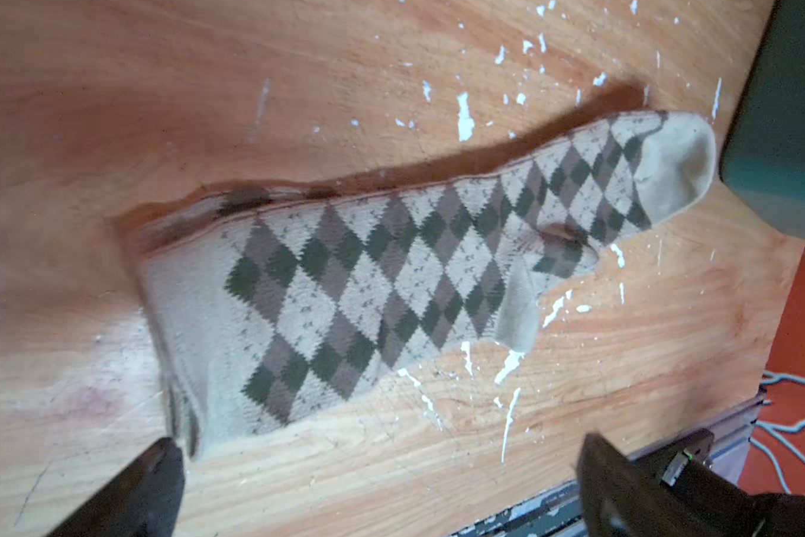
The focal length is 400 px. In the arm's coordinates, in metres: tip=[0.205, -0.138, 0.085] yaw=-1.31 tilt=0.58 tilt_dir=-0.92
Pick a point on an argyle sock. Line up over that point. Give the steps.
Argyle sock: pixel (304, 293)
Where the gripper would land: (276, 334)
Offset right in the image: about 0.012 m
Offset up in the image: about 0.012 m
Image right, in the arm's axes = (cos(yaw), sin(yaw)) = (cos(-1.31), sin(-1.31)) = (0.258, -0.966)
Image up, in the arm's axes = (-sin(yaw), cos(yaw)) = (0.966, 0.258)
Move = offset right * image right + offset up * image up = 0.012 * (0.258, -0.966) + 0.012 * (0.966, 0.258) = (0.015, -0.008) m
New position = tip + move = (0.205, -0.138) + (0.015, -0.008) = (0.220, -0.146) m
Distance to move = sqrt(0.015^2 + (-0.008)^2) = 0.017 m
Already lined up (within 0.02 m)? 0.017 < 0.02, so yes
